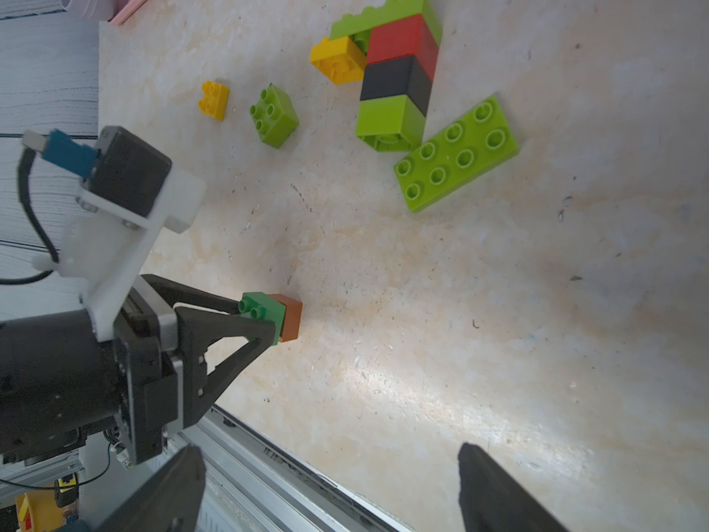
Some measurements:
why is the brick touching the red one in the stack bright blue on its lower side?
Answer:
it isn't blue, the brick just below the red one is black.
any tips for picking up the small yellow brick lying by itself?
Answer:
grip it gently by two opposite sides and lift it straight up so it doesn't slip or tip over.
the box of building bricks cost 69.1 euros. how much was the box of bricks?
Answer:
the box of bricks cost 69.1 euros.
Judging from the image, how far is the point at (3, 173) from the long lime brick at (456, 154) (mm)? Just the number.
Answer:
742
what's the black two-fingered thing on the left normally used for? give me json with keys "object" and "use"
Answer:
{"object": "robot gripper", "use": "grasping and moving objects"}
How far does the long lime brick at (456, 154) lie from the point of view of this shot (mm)? Just the number.
Answer:
178
